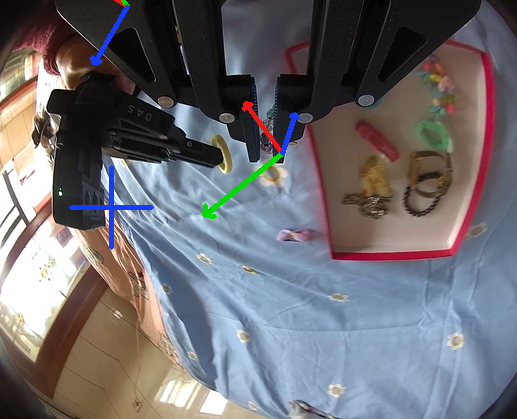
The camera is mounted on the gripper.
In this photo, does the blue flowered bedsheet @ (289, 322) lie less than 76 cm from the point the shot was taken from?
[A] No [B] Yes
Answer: [B] Yes
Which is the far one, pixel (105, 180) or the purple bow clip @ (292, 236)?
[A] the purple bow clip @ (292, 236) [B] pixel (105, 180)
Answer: [B] pixel (105, 180)
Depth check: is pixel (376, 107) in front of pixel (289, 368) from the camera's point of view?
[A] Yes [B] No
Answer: [A] Yes
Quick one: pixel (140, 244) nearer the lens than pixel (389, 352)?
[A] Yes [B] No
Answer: [B] No
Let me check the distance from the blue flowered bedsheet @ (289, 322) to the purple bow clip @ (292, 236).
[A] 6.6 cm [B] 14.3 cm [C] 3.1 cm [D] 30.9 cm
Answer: [D] 30.9 cm
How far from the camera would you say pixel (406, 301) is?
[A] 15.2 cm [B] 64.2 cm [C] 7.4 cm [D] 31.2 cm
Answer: [D] 31.2 cm
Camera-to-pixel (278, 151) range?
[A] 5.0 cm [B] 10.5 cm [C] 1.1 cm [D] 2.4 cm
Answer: [B] 10.5 cm
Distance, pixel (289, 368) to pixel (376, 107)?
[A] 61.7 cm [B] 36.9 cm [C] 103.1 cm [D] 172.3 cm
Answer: [A] 61.7 cm
